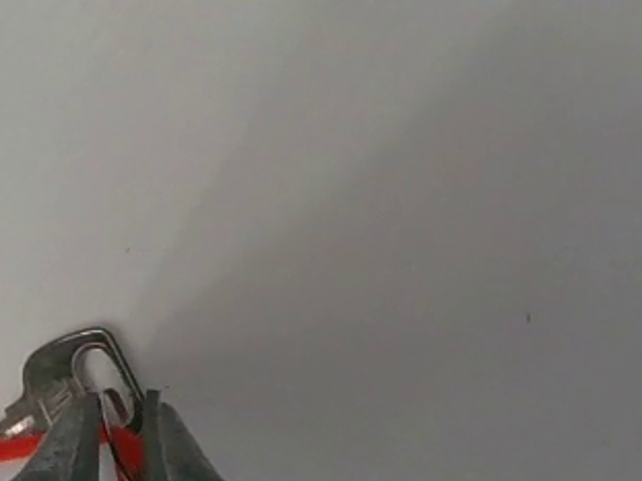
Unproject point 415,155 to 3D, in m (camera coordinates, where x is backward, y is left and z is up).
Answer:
(-0.160, -0.015, 0.014)

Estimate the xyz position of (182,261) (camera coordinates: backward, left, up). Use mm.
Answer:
(-157, 25, -4)

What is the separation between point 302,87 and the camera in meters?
0.16

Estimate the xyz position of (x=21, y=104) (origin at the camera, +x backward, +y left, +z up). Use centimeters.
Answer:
(-16.2, 5.6, 2.6)

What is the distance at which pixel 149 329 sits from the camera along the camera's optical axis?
156 millimetres

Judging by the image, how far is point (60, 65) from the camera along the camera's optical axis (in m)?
0.16

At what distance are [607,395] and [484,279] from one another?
2.6 cm

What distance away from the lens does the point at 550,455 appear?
0.499 ft

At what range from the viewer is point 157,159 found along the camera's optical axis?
0.526 ft

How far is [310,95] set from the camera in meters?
0.16

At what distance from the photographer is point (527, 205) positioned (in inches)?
6.22

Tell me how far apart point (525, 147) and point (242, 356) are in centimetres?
5.8

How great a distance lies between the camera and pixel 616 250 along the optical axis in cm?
15.7

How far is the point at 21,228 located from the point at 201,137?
0.04 m

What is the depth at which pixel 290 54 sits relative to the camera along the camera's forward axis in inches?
6.40

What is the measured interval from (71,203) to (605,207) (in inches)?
3.56

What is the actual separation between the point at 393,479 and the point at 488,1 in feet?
0.27

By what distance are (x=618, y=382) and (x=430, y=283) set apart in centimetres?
3.3
